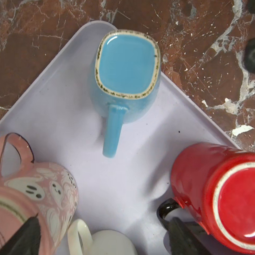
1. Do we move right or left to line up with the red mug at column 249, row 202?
right
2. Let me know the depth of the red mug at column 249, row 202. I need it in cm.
15.5
